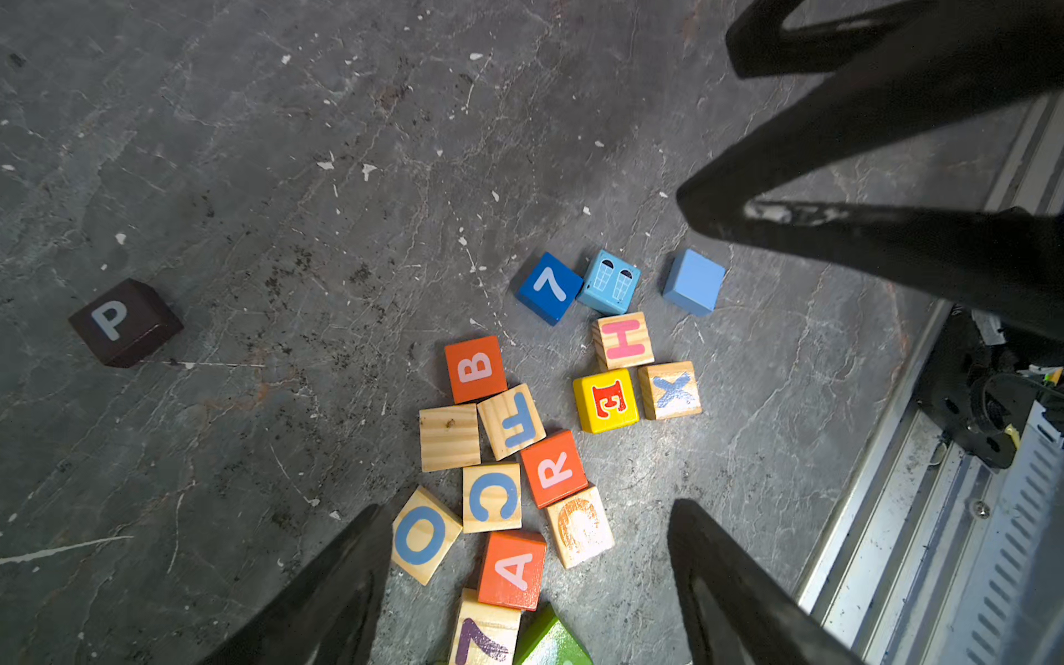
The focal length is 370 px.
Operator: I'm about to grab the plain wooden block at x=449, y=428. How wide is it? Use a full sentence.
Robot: The real width of the plain wooden block at x=449, y=428 is roughly 1.2 inches.
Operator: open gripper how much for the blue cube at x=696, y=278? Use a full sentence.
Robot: The blue cube at x=696, y=278 is approximately 1.3 inches in width.
